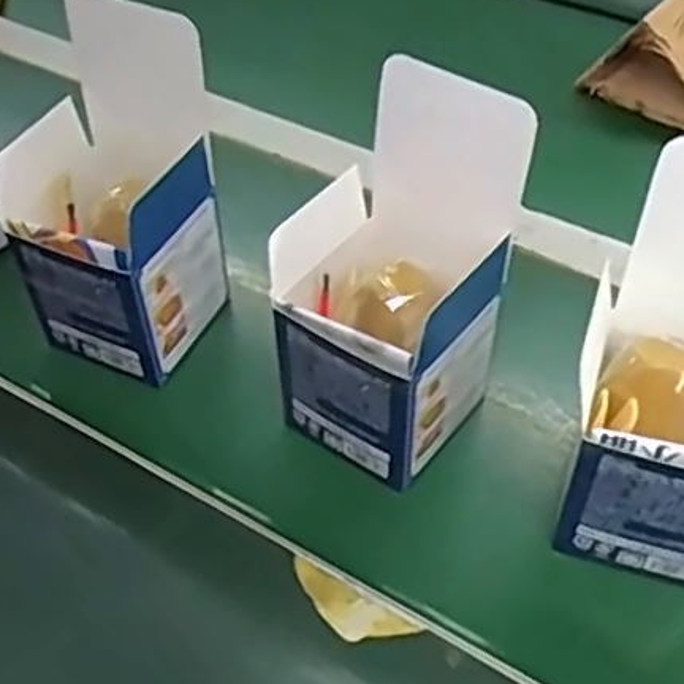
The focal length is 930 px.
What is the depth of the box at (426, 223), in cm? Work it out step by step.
Edge pixels: (429, 63), (350, 462)
Actual span ≈ 19.8 cm
Span in the image = √((429 - 350)² + (462 - 63)²) = 407 px
Distance = focal length · actual span / span in the image = 930 · 19.8 / 407 = 45.2 cm
